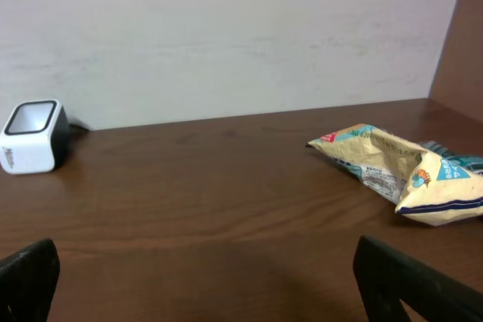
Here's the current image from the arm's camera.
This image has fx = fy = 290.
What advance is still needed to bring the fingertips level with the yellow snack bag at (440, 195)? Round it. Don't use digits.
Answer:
six inches
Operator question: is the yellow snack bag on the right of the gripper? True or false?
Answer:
true
